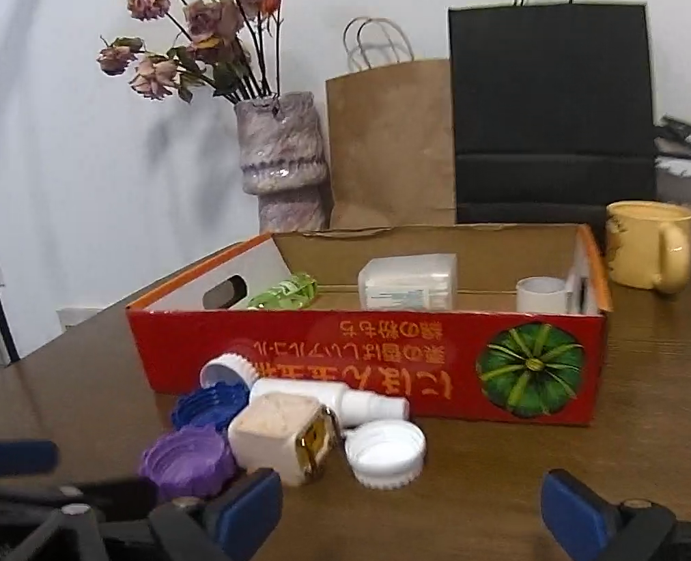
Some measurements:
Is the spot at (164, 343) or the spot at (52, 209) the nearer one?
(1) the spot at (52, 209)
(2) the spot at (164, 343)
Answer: (2)
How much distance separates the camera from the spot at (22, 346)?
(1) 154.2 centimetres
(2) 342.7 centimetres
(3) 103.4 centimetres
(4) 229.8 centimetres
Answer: (1)
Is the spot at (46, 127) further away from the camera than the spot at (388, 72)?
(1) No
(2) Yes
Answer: (2)
